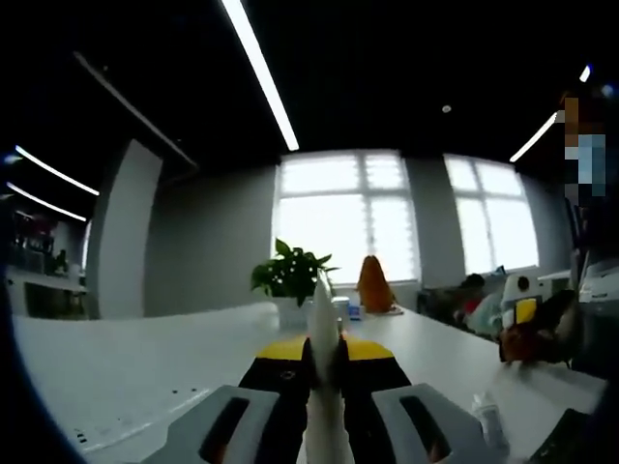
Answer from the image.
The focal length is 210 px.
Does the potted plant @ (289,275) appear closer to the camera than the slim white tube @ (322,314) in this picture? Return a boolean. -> False
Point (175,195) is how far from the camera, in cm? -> Approximately 288.5 cm.
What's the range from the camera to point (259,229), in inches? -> Approximately 98.1 in.
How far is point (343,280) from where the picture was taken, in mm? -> Approximately 2298 mm.
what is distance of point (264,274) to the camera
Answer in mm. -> Approximately 857 mm.
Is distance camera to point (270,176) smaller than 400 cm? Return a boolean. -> True
